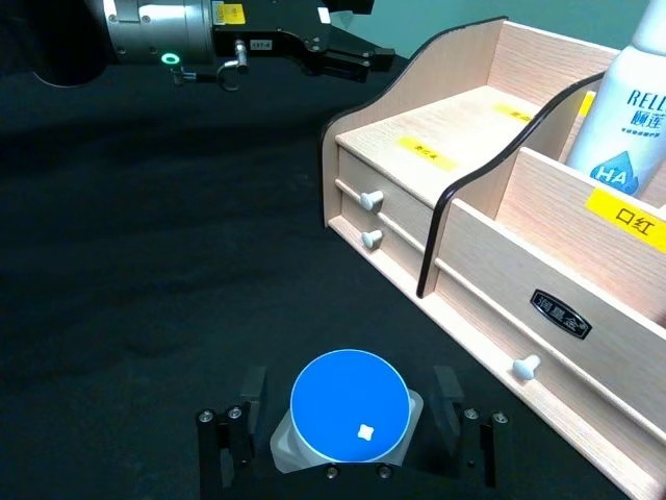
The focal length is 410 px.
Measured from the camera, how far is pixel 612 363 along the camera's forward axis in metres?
0.188

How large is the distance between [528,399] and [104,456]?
238 mm

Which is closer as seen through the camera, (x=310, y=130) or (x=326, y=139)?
(x=326, y=139)

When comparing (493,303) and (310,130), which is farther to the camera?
(310,130)

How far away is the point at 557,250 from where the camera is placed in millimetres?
252

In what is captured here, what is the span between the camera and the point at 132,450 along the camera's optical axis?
8.70 inches

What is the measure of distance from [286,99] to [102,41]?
267 millimetres

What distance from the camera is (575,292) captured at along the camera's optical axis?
0.617 ft

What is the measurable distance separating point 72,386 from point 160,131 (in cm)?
32.6

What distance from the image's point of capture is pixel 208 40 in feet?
1.050

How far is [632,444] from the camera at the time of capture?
201mm

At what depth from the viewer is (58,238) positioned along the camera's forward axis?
347 mm

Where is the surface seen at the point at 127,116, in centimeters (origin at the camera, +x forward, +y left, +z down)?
(51.0, 25.4, -16.8)

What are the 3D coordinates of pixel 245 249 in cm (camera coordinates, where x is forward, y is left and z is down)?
(33.4, 6.9, -0.1)

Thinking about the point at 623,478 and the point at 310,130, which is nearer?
the point at 623,478

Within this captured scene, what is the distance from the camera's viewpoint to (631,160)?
21.6 centimetres

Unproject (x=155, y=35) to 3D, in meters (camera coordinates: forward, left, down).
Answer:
(0.310, 0.134, -0.164)

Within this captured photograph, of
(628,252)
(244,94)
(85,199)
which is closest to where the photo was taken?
(628,252)

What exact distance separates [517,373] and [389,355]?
7.5cm

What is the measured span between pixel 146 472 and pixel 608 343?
0.237 m

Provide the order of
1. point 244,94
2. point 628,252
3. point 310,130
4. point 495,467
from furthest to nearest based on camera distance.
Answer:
point 244,94 > point 310,130 > point 628,252 > point 495,467

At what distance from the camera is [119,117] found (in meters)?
0.510

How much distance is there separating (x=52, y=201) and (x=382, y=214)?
1.028 ft
